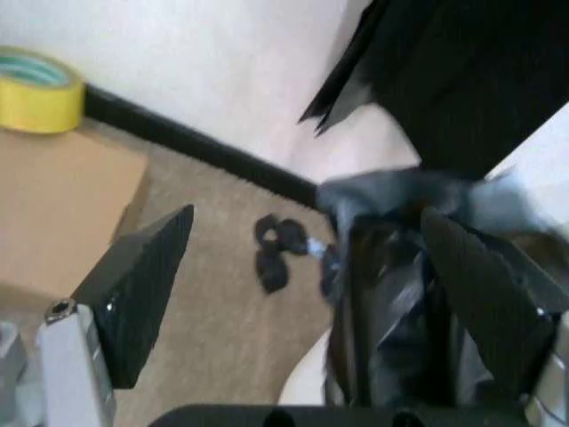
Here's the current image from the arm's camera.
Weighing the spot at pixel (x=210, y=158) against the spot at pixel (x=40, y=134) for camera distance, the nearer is the spot at pixel (x=40, y=134).
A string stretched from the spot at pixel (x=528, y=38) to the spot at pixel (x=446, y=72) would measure 80 millimeters.
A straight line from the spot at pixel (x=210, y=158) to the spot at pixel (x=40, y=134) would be 239 millimeters long.
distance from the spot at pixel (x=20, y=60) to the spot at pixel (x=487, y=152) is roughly 644 millimeters
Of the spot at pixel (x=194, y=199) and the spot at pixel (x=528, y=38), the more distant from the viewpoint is the spot at pixel (x=194, y=199).
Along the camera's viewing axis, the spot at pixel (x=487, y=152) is 376 millimeters out.
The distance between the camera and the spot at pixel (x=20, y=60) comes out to 398 millimeters.
